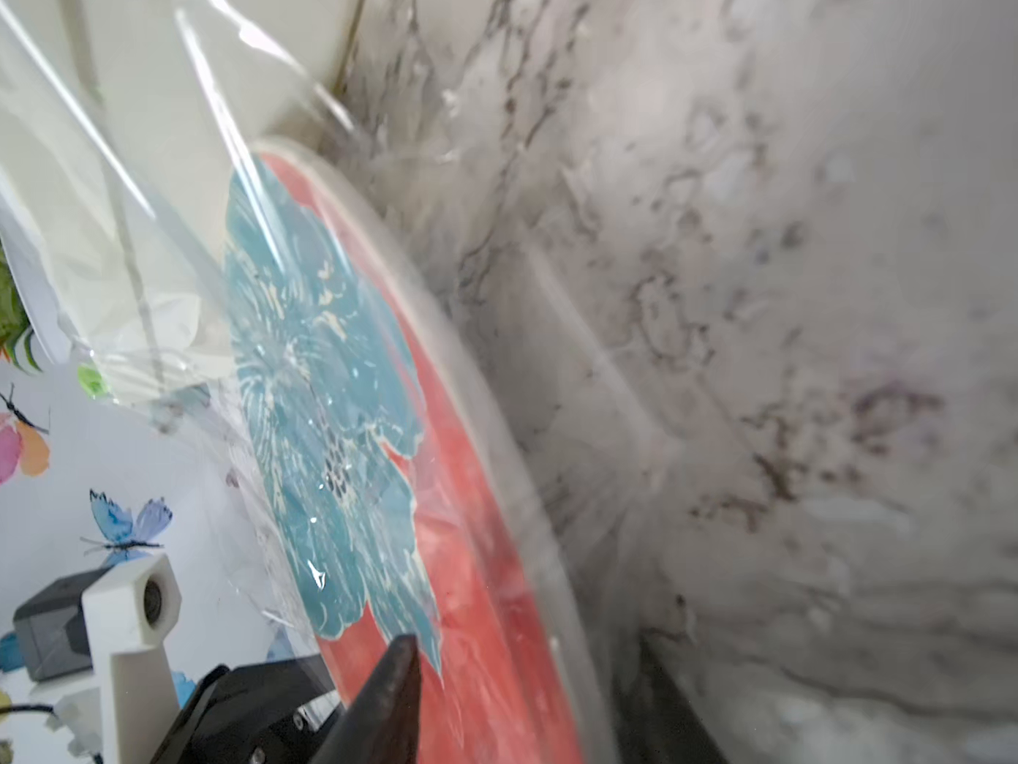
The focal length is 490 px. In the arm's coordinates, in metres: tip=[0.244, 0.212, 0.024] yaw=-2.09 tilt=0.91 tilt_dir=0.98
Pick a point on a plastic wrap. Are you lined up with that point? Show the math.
Plastic wrap: at (130, 220)
Where the gripper would land if lowered vertically: (579, 609)
Error right in the picture ≈ -0.155 m
Error up in the picture ≈ 0.065 m
Picture right, in the arm's axes = (cos(yaw), sin(yaw)) = (cos(-2.09), sin(-2.09)) = (-0.496, -0.868)
Picture up, in the arm's axes = (-sin(yaw), cos(yaw)) = (0.868, -0.496)
Move = error right · picture right + error up · picture up = -0.155 · (-0.496, -0.868) + 0.065 · (0.868, -0.496) = (0.133, 0.102) m
Goal = tip + move = (0.244, 0.212) + (0.133, 0.102) = (0.377, 0.314) m
Length of the move = √(0.133² + 0.102²) = 0.168 m
Lined up (within 0.02 m)? 0.168 ≥ 0.02, so no
